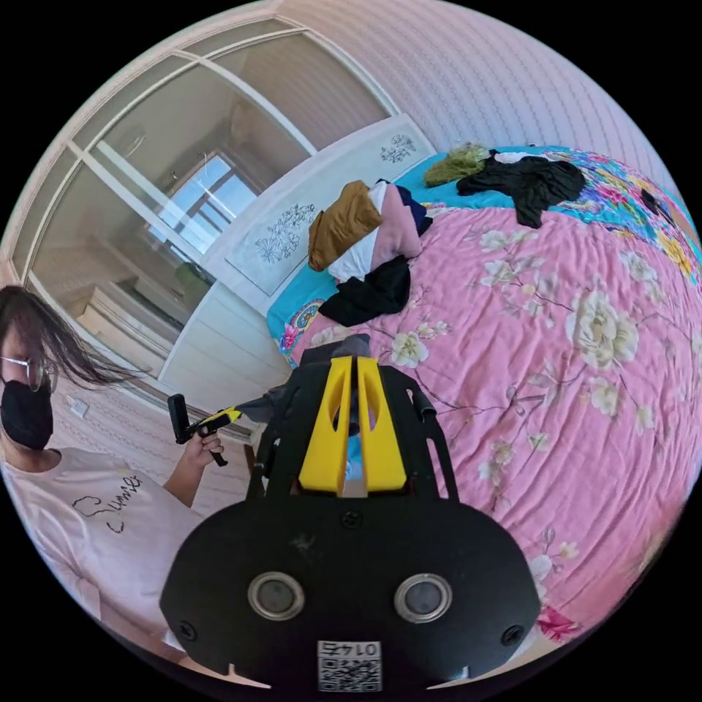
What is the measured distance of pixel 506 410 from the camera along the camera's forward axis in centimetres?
27.1

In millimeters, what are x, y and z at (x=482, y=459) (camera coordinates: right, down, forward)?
(206, 161, 257)

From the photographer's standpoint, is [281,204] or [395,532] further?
[281,204]

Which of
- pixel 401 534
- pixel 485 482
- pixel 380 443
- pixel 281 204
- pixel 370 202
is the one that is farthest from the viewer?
pixel 281 204

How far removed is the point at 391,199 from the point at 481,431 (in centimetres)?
63.0

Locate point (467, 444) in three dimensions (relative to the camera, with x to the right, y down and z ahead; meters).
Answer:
(0.189, 0.142, 0.281)

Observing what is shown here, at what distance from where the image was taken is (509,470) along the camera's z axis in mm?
223

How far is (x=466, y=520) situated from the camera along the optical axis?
0.04 meters

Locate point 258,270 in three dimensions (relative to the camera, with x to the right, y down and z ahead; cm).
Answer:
(-51.8, -48.6, 101.6)

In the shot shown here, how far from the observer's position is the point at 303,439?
0.07 m

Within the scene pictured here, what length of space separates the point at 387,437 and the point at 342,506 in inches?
1.23

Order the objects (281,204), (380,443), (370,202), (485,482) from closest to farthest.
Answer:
(380,443) < (485,482) < (370,202) < (281,204)

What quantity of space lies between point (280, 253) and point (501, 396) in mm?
1193

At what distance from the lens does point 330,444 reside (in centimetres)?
6.9

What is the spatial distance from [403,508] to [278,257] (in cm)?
123.9

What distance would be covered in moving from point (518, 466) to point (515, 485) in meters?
0.03

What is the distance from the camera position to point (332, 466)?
62 millimetres

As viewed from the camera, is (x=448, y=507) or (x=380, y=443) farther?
(x=380, y=443)

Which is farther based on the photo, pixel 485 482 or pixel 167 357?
pixel 167 357

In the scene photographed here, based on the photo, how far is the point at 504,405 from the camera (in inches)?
10.87

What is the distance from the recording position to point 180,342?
105.0cm

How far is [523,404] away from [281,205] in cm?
134.0

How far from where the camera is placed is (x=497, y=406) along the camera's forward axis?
0.925 ft
